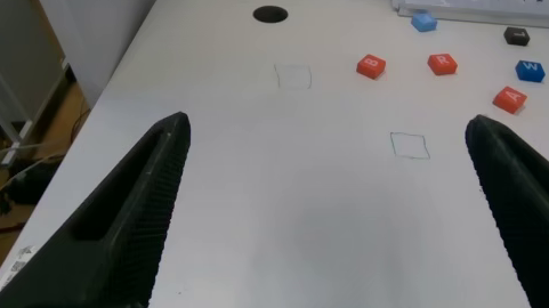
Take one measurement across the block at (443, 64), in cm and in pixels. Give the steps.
Physical size ≈ 3.9 cm
Opposite edges: (428, 64), (457, 64)
Size in the image = 457 - 428 = 29 px
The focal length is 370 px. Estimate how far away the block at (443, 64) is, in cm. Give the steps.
Distance = focal length × physical size / size in the image = 370 × 3.9 / 29 = 49.8 cm
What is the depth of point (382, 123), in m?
0.450
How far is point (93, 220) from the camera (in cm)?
8.2
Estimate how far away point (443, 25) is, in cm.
62.2
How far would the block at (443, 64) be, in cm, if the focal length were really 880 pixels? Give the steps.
Distance = focal length × physical size / size in the image = 880 × 3.9 / 29 = 118.3 cm
